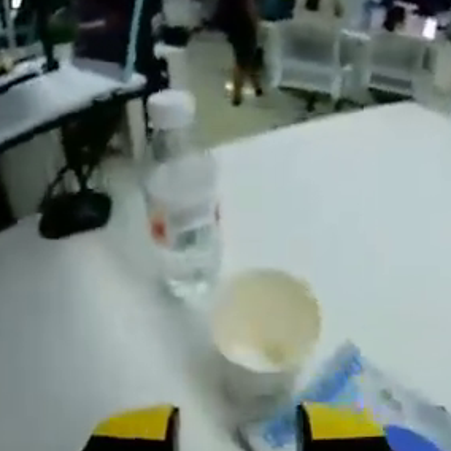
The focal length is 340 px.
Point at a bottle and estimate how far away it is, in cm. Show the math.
Pixel: (181, 170)
Opposite edges: (145, 195), (217, 191)
Size in pixels = √((217 − 145)² + (195 − 191)²) = 72 px
Physical size ≈ 5.1 cm
Distance from the camera = focal length × physical size / size in pixels = 340 × 5.1 / 72 = 24.1 cm
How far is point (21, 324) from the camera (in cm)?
27.8
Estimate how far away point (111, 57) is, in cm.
36.8
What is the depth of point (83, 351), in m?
0.258
